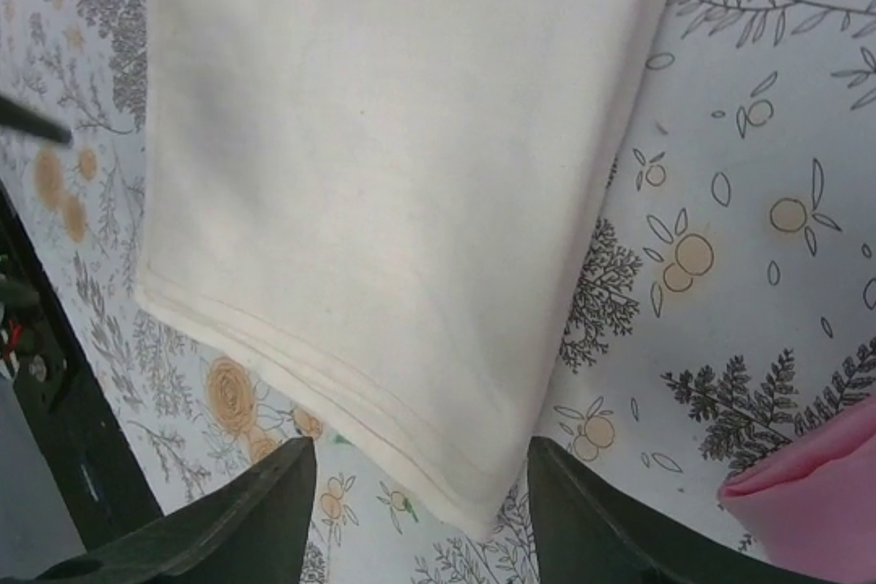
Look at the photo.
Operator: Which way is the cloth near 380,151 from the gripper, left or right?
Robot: left
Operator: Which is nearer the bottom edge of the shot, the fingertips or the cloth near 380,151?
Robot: the fingertips
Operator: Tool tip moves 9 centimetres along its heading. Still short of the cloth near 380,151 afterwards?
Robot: yes
